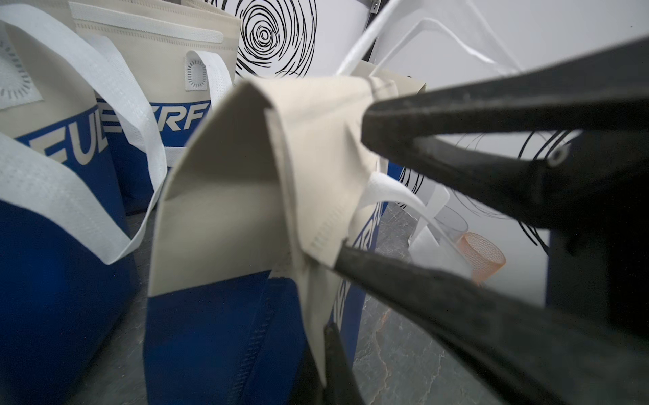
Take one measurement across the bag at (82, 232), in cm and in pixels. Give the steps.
Physical size ≈ 21.7 cm
Opposite edges: (82, 39), (82, 368)
Size in pixels = 368 - 39 = 329 px
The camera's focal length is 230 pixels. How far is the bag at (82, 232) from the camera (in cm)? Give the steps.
Depth = focal length * physical size / size in pixels = 230 * 21.7 / 329 = 15.2 cm
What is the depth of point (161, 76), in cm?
22.6
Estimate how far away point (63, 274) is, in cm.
14.7
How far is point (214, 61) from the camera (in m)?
0.22
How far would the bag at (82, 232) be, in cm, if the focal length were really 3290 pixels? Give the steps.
Depth = focal length * physical size / size in pixels = 3290 * 21.7 / 329 = 217.0 cm
